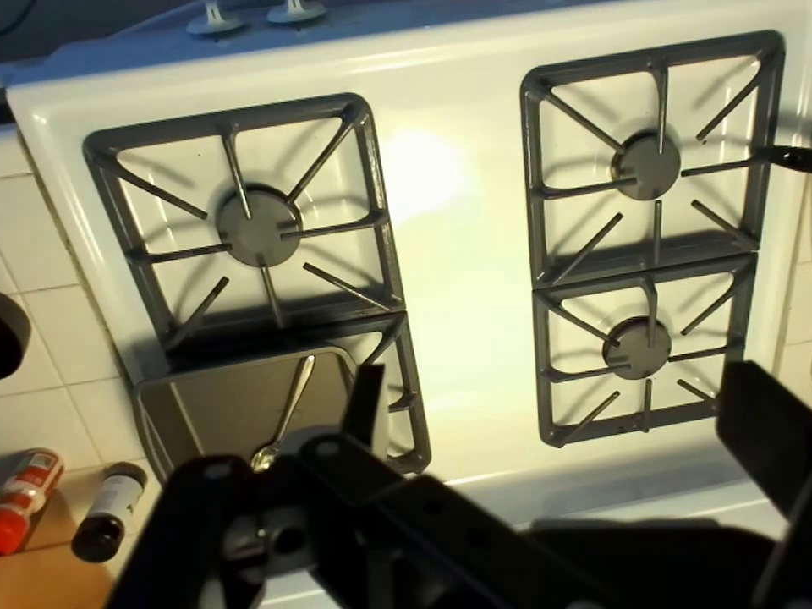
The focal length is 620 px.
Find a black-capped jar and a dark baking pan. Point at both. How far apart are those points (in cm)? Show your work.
Black-capped jar: pixel (112, 511), depth ≈ 65.7 cm
Dark baking pan: pixel (220, 406), depth ≈ 68.2 cm
Offset across the image ≈ 15.0 cm
Depth offset = 68.2 - 65.7 = 2.5 cm
Distance = √(offset across the image² + depth offset²) = √(15.0² + 2.5²) = 15.2 cm
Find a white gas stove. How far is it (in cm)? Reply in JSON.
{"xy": [470, 355], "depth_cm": 73.4}
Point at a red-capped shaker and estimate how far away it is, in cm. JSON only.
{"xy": [20, 499], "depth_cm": 64.1}
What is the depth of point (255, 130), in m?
0.583
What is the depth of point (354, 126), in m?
0.587
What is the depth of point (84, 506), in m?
0.729
